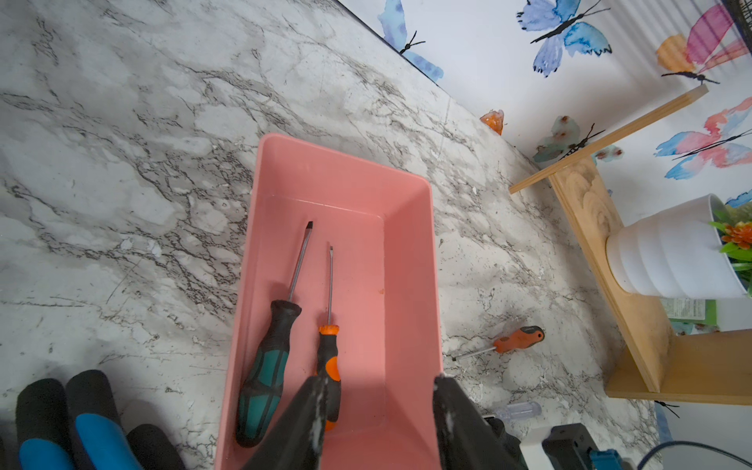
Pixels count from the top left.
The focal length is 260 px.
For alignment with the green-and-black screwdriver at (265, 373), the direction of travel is left.
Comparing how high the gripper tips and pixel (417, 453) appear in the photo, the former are higher.
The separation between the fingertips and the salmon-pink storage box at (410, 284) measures 0.167 m.
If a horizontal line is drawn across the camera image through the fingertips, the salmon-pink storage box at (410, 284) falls above it.
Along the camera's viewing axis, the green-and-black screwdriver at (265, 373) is 0.203 m out.
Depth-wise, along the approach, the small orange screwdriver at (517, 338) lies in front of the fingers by 0.202 m.
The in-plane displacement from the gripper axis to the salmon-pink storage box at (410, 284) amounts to 0.031 m to the right and 0.066 m down.
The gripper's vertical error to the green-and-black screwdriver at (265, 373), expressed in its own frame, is 0.090 m down.
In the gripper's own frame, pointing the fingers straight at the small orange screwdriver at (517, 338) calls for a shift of 0.188 m to the right and 0.186 m down.
